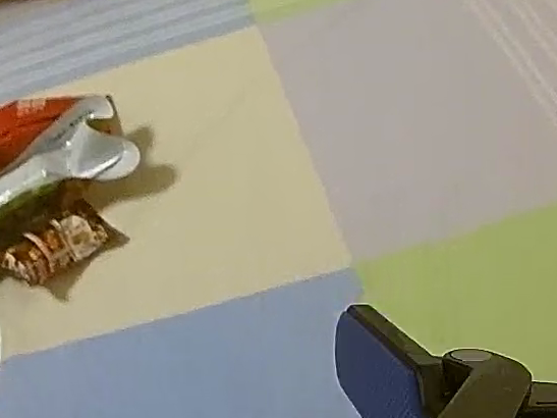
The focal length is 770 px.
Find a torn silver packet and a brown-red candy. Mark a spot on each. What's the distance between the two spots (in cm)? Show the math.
Torn silver packet: pixel (17, 201), depth ≈ 31.0 cm
Brown-red candy: pixel (53, 242), depth ≈ 30.3 cm
Gap in the image plane ≈ 2.2 cm
Depth gap = 31.0 − 30.3 = 0.7 cm
Distance = √(gap in the image plane² + depth gap²) = √(2.2² + 0.7²) = 2.3 cm
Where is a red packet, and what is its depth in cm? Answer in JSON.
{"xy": [17, 129], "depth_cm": 33.9}
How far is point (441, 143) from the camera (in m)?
0.295
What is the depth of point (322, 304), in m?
0.265
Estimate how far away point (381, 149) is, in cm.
30.3
